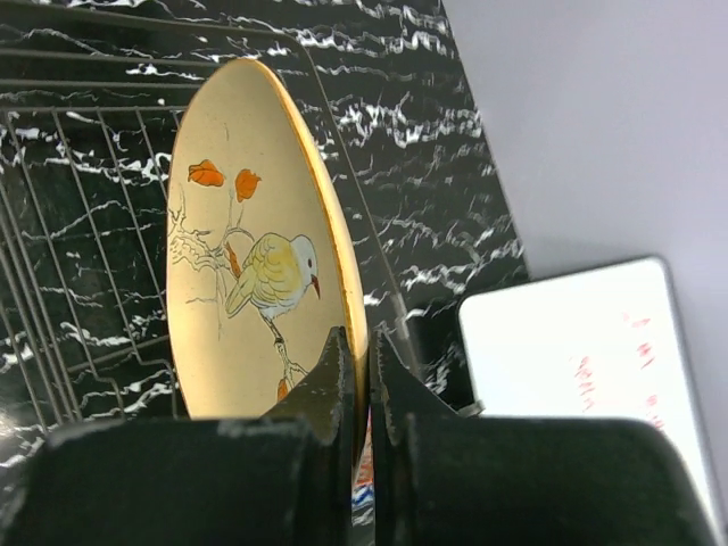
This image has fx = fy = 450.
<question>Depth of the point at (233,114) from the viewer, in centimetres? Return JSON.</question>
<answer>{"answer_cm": 18.9}</answer>
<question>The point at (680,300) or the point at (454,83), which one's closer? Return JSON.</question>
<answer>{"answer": "point at (680,300)"}</answer>
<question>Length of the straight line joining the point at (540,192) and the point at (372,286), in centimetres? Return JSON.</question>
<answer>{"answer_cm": 34.4}</answer>
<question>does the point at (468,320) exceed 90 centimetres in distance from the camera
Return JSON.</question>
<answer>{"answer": false}</answer>
